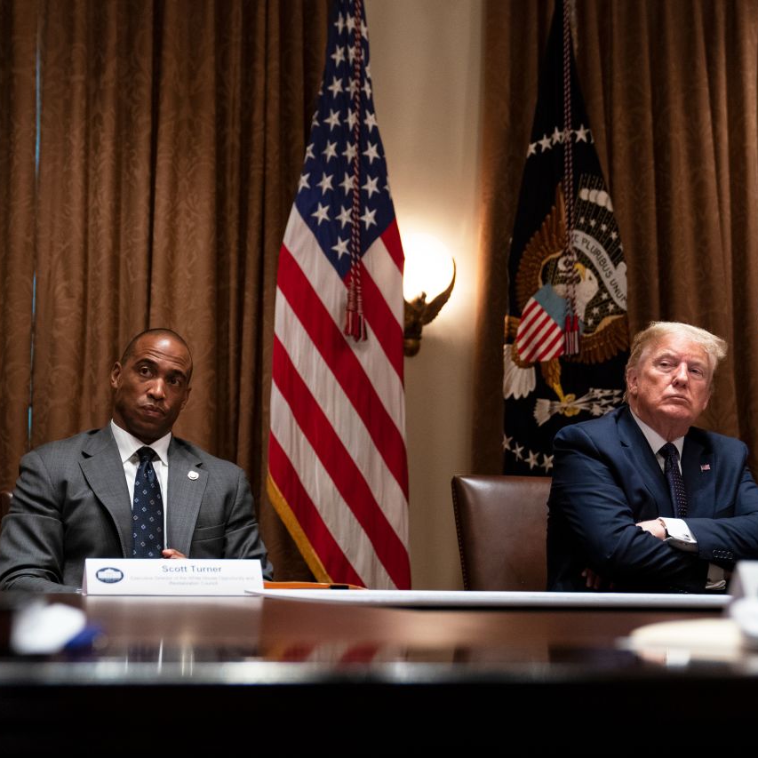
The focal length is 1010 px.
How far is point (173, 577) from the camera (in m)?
1.955
